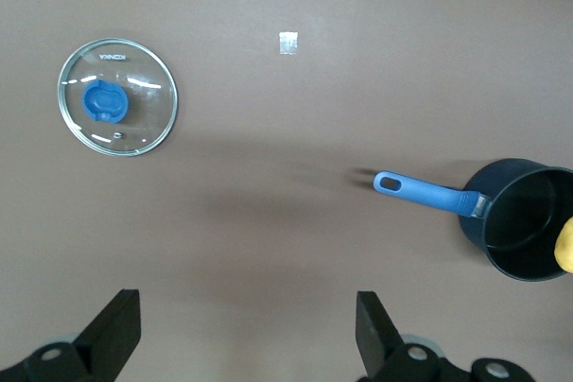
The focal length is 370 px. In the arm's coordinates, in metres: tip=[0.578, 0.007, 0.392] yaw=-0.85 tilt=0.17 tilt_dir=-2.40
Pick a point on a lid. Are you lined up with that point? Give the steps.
Lid: pixel (117, 96)
Going straight down, the gripper lands at: (265, 134)
Error right in the picture ≈ -0.195 m
Error up in the picture ≈ 0.064 m
Picture right, in the arm's axes = (cos(yaw), sin(yaw)) = (cos(-0.85), sin(-0.85)) = (0.660, -0.751)
Picture up, in the arm's axes = (-sin(yaw), cos(yaw)) = (0.751, 0.660)
Move = error right × picture right + error up × picture up = -0.195 × (0.660, -0.751) + 0.064 × (0.751, 0.660) = (-0.081, 0.189) m
Target = tip + move = (0.578, 0.007) + (-0.081, 0.189) = (0.497, 0.196) m
Distance to move = √((-0.081)² + 0.189²) = 0.206 m
Lined up (within 0.02 m)? 0.206 ≥ 0.02, so no
